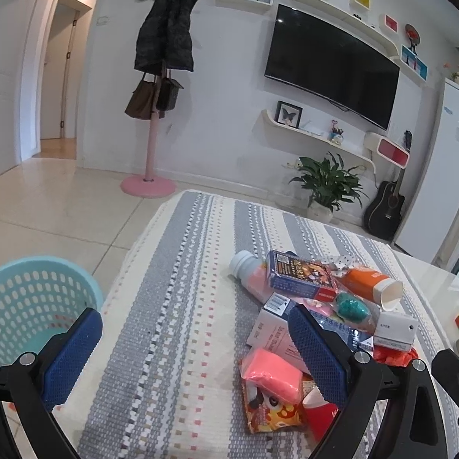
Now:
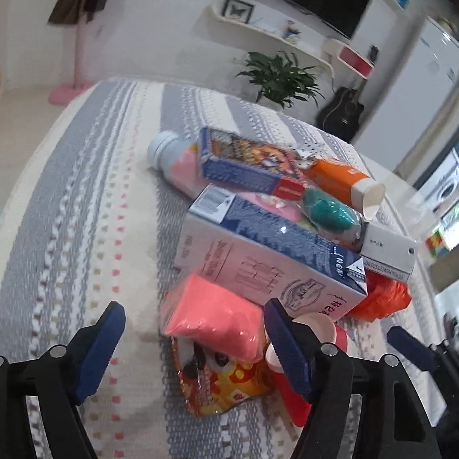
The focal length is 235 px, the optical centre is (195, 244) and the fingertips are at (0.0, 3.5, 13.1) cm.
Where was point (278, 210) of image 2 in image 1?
[317, 309]
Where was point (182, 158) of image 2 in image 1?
[256, 273]
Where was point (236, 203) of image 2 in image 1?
[291, 304]
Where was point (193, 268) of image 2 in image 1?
[260, 345]
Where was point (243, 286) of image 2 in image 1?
[291, 357]
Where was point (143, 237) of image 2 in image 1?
[226, 323]
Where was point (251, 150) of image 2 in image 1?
[301, 268]
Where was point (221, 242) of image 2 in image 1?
[280, 327]
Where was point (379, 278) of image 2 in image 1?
[388, 350]
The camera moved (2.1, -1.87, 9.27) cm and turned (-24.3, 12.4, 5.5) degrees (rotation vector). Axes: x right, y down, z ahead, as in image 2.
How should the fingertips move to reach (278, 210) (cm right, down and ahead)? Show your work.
In image 1: (317, 309)
Lens distortion: too large to triangulate
Depth ~ 17.0 cm
Right of the camera ~ 6.3 cm
Down from the camera ~ -2.5 cm
Offset = (right, down, depth) - fingertips = (6.3, -2.5, 17.0) - (0.0, 3.5, 13.1) = (6.3, -6.0, 3.9) cm
Between the fingers? no
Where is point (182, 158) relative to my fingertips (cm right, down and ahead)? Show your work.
In image 1: (256, 273)
Lens distortion: too large to triangulate
Depth ~ 19.0 cm
Right of the camera ~ -1.1 cm
Down from the camera ~ -7.3 cm
Offset = (right, down, depth) - fingertips = (-1.1, -7.3, 19.0) - (0.0, 3.5, 13.1) = (-1.1, -10.8, 5.9) cm
Between the fingers? no
